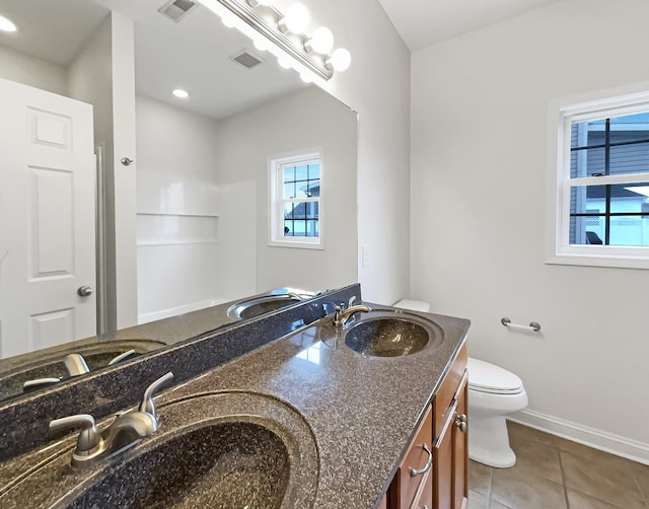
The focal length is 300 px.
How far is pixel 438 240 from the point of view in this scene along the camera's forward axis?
7.51 feet

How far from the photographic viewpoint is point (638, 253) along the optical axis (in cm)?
174

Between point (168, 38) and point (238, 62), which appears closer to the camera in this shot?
point (168, 38)

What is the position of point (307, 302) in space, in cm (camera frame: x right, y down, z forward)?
(-7, 20, 129)

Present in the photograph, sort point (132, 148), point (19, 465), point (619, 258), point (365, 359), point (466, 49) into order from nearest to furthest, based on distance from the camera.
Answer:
point (19, 465)
point (132, 148)
point (365, 359)
point (619, 258)
point (466, 49)

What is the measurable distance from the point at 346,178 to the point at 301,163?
0.31 metres

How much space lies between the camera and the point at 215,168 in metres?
0.99

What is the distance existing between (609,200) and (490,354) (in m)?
1.21

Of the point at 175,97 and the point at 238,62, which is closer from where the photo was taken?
the point at 175,97

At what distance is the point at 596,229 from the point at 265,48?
214cm

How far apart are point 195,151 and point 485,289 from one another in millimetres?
2015

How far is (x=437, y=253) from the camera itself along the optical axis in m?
2.30

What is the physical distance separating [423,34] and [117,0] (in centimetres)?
209

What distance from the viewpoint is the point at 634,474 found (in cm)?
160

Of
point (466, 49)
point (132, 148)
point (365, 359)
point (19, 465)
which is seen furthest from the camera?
point (466, 49)

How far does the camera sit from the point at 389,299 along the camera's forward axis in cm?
210

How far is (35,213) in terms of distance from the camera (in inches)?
23.7

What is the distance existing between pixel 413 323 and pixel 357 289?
0.37 meters

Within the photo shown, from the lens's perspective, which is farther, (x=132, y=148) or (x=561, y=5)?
(x=561, y=5)

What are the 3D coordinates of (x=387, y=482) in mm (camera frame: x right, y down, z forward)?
(104, 372, 496)

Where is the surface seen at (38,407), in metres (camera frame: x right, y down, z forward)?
(-0.52, 0.28, 0.55)

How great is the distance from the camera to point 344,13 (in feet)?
5.08

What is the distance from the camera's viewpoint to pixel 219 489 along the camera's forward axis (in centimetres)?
57
